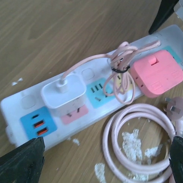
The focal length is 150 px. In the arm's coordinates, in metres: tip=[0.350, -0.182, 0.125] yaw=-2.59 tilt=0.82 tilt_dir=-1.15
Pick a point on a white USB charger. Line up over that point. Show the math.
White USB charger: at (63, 93)
Spot straight below the gripper: (95, 148)
Gap right in the image ≈ -0.037 m
Gap up in the image ≈ 0.051 m
Image right, in the arm's axes = (cos(yaw), sin(yaw)) = (cos(-2.59), sin(-2.59)) = (-0.852, -0.524)
Image up, in the arm's axes = (-sin(yaw), cos(yaw)) = (0.524, -0.852)
Move = gap right · image right + gap up · image up = -0.037 · (-0.852, -0.524) + 0.051 · (0.524, -0.852) = (0.058, -0.024) m
Target = tip + move = (0.350, -0.182) + (0.058, -0.024) = (0.408, -0.206) m
Distance to move = √(0.058² + (-0.024)²) = 0.063 m
Lined up before moving (within 0.02 m)? 0.063 ≥ 0.02, so no
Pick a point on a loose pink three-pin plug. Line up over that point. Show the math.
Loose pink three-pin plug: at (178, 108)
Spot straight below the gripper: (95, 148)
Gap right in the image ≈ 0.115 m
Gap up in the image ≈ 0.050 m
Image right, in the arm's axes = (cos(yaw), sin(yaw)) = (cos(-2.59), sin(-2.59)) = (-0.852, -0.524)
Image up, in the arm's axes = (-sin(yaw), cos(yaw)) = (0.524, -0.852)
Move = gap right · image right + gap up · image up = 0.115 · (-0.852, -0.524) + 0.050 · (0.524, -0.852) = (-0.072, -0.103) m
Target = tip + move = (0.350, -0.182) + (-0.072, -0.103) = (0.278, -0.285) m
Distance to move = √((-0.072)² + (-0.103)²) = 0.126 m
Lined up before moving (within 0.02 m)? 0.126 ≥ 0.02, so no
